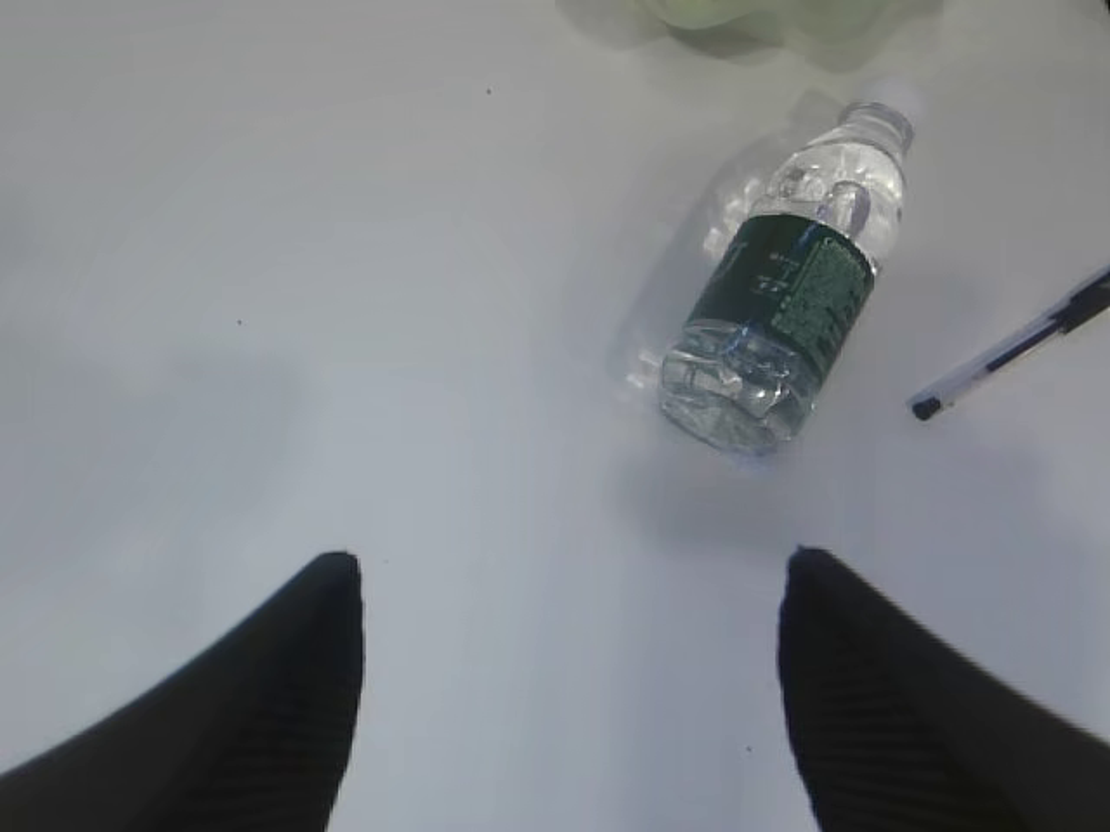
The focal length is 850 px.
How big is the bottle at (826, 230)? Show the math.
Physical size ≈ 17.9 cm
Endpoints: (704, 441), (909, 87)
Size in the image = √((909 − 704)² + (441 − 87)²) = 409 px
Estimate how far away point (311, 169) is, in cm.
38.0
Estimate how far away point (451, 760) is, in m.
0.320
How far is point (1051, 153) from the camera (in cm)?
42.2
